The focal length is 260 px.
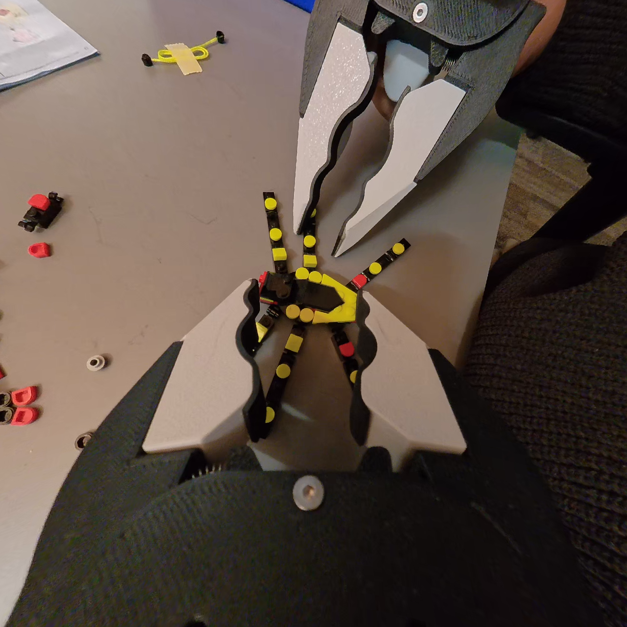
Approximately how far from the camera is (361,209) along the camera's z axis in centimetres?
15.4

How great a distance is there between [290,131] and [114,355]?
204 mm

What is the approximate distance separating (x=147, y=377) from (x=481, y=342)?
169 mm

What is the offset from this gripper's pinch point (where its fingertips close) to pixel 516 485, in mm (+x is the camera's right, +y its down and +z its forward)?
(42, 50, -98)

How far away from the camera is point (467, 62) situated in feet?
0.382

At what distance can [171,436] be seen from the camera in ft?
0.209

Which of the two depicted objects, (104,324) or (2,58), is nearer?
(104,324)

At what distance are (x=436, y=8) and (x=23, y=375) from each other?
25.1cm

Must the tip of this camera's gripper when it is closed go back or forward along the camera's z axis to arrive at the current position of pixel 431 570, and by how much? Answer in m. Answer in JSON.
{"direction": "back", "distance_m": 0.111}

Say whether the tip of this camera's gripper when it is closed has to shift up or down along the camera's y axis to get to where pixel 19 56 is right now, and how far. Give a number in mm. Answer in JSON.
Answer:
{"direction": "up", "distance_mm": 164}

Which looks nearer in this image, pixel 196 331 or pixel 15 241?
pixel 196 331

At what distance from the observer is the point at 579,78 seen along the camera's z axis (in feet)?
0.600

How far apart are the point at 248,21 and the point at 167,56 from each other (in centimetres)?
9.2

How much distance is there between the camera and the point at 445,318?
188 millimetres

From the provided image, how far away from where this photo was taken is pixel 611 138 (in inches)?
8.24

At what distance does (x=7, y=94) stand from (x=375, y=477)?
0.998 ft

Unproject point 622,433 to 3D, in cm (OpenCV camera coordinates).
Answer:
(11.5, 4.5, 9.8)

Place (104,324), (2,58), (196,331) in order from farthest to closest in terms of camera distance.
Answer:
1. (2,58)
2. (104,324)
3. (196,331)

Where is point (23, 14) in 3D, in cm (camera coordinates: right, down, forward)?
(-21.5, -22.2, 19.5)

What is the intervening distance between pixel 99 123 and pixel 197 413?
0.740 ft

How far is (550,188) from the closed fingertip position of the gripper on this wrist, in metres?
1.842

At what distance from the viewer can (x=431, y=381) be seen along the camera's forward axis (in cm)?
7.8

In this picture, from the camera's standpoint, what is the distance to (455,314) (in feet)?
0.624

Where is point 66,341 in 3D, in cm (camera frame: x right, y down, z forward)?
(-13.0, 1.5, 13.8)

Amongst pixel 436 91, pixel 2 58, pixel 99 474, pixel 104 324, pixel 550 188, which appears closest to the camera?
pixel 99 474

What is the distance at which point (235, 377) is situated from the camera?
0.079 meters
